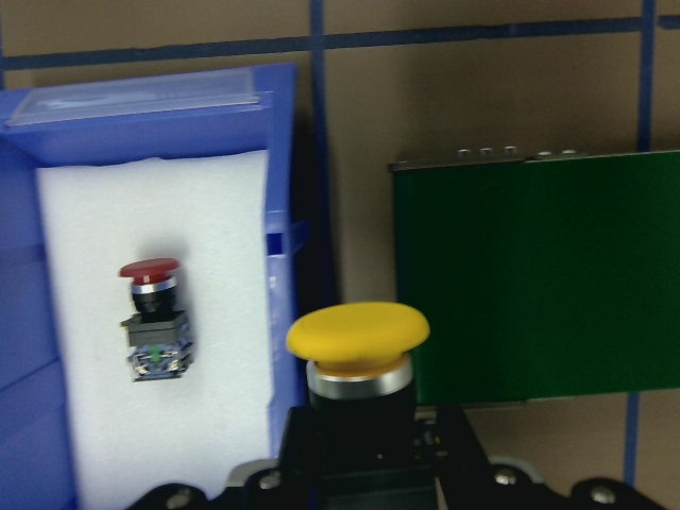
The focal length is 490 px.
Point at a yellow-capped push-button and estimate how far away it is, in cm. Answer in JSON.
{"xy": [355, 339], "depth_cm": 13.1}
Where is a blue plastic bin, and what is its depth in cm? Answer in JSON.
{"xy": [168, 122], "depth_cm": 30.5}
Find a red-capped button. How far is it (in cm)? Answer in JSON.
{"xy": [147, 271], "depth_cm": 31.2}
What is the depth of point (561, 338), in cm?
31.2
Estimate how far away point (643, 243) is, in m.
0.30
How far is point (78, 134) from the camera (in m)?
0.31
